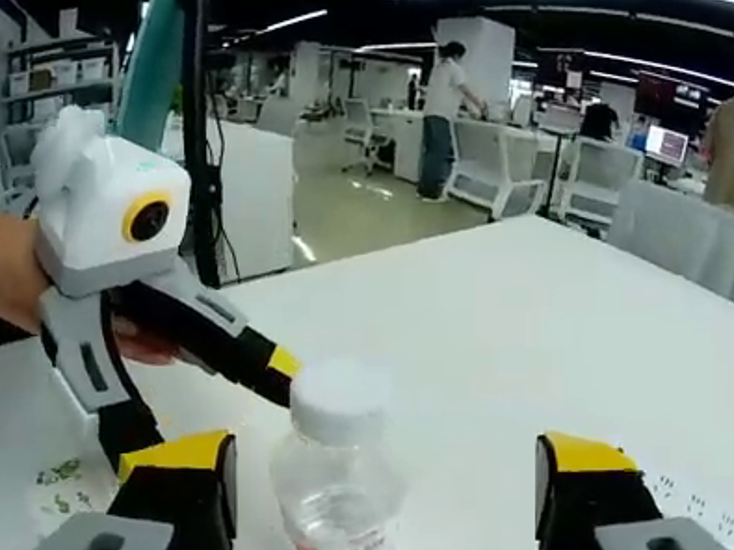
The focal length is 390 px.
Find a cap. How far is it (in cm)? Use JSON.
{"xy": [339, 394], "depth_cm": 11.9}
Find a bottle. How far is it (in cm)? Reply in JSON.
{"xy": [339, 489], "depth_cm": 12.6}
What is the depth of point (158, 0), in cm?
29.6
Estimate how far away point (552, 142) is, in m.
3.320
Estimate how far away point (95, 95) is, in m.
3.205
